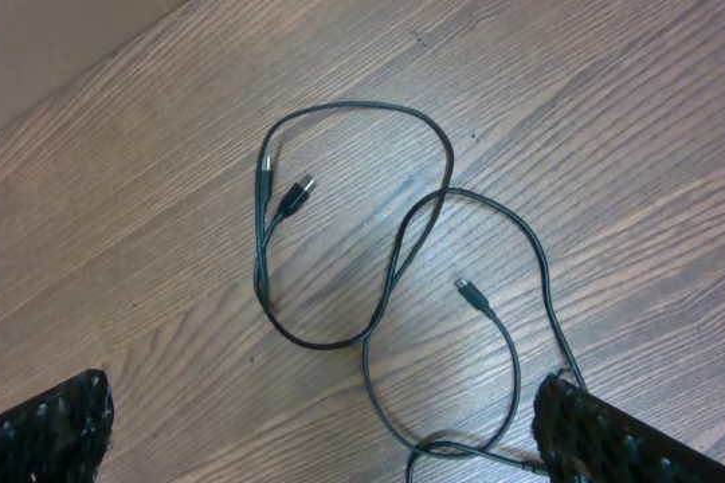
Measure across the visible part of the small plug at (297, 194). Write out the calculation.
Physical size ≈ 4.2 cm
Opposite edges: (280, 214), (312, 178)
Size in pixels = √((312 - 280)² + (214 - 178)²) = 48 px
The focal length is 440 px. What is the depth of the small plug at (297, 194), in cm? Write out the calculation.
Distance from the camera = focal length × physical size / size in pixels = 440 × 4.2 / 48 = 38.5 cm
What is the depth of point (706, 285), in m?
0.331
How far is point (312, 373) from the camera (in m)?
0.371
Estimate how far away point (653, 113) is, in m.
0.344
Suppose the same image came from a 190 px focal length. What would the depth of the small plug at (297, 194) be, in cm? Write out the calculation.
Distance from the camera = focal length × physical size / size in pixels = 190 × 4.2 / 48 = 16.6 cm
